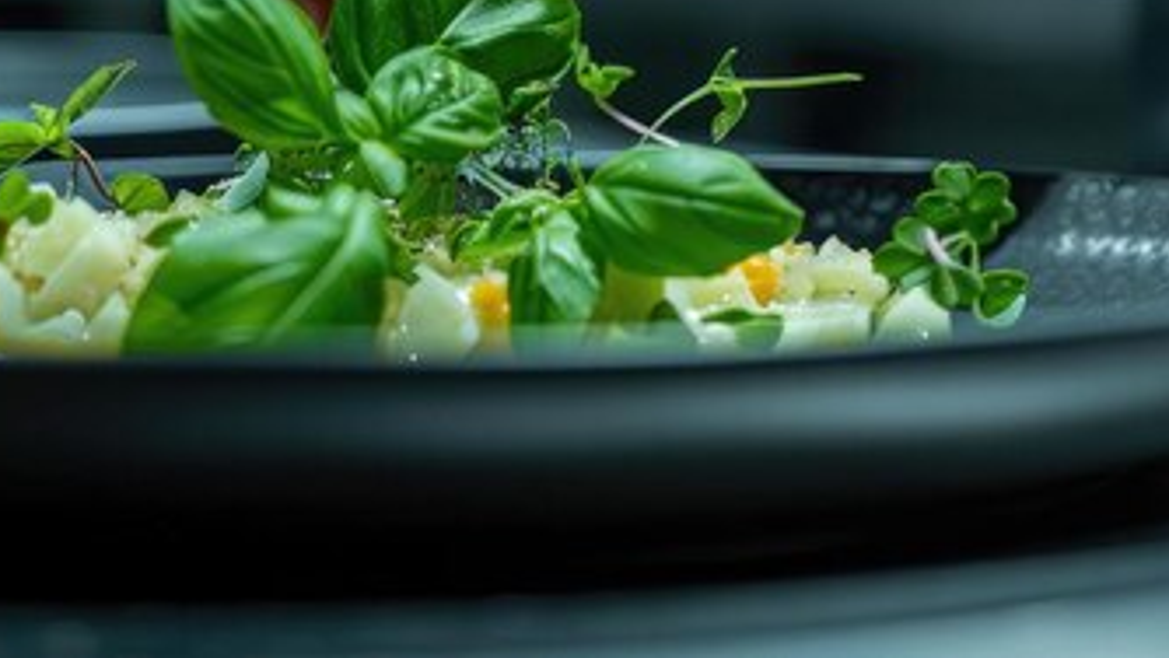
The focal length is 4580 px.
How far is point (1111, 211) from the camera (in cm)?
81.4
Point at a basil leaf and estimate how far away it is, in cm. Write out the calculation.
Location: (267, 278)
Opposite edges: (127, 323), (386, 243)
Apparent size = √((386 - 127)² + (323 - 243)²) = 271 px
Physical size ≈ 3.6 cm
Depth = focal length × physical size / apparent size = 4580 × 3.6 / 271 = 60.8 cm
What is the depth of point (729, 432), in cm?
56.7
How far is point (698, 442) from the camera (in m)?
0.566
